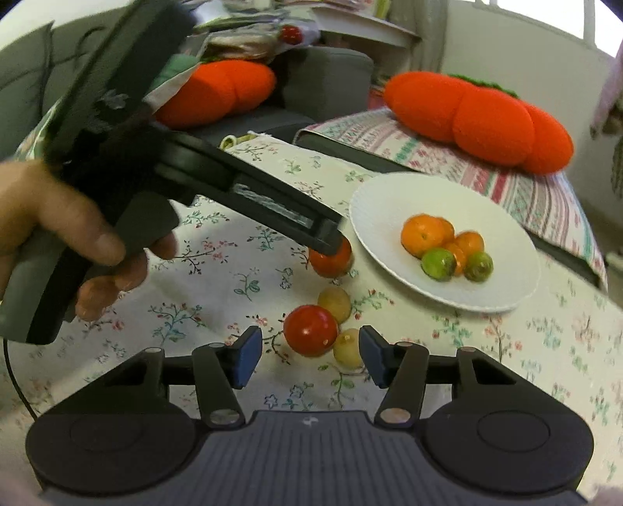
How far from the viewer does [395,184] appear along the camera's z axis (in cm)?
32.7

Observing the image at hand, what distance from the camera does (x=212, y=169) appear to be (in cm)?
10.5

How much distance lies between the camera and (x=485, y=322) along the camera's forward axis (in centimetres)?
23.0

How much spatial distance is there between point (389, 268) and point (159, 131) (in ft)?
0.60

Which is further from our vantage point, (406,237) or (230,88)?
(230,88)

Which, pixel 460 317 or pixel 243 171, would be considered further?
pixel 460 317

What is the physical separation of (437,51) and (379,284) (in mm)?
1920

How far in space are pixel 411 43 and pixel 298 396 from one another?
2.00 metres

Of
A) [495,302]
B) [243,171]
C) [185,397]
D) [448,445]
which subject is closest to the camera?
[448,445]

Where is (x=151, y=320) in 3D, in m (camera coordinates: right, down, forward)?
(-0.132, 0.047, 0.215)

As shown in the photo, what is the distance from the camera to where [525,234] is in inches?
10.46

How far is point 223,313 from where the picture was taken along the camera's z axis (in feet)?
0.74

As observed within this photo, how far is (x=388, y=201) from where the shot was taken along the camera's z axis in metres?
0.31

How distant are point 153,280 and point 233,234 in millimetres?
99

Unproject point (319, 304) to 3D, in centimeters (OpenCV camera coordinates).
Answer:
(0.8, 3.1, 22.4)

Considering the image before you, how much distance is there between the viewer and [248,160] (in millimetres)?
404

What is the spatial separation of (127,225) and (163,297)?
12.6cm

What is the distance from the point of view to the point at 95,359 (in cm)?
17.9

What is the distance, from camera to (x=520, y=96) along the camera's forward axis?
3.896 ft

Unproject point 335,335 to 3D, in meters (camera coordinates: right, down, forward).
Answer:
(0.019, 0.050, 0.201)

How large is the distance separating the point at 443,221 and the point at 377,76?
71.15 inches

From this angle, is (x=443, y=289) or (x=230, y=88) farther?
(x=230, y=88)

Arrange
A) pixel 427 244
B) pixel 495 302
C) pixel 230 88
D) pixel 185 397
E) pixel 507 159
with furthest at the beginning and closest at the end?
pixel 230 88
pixel 507 159
pixel 427 244
pixel 495 302
pixel 185 397
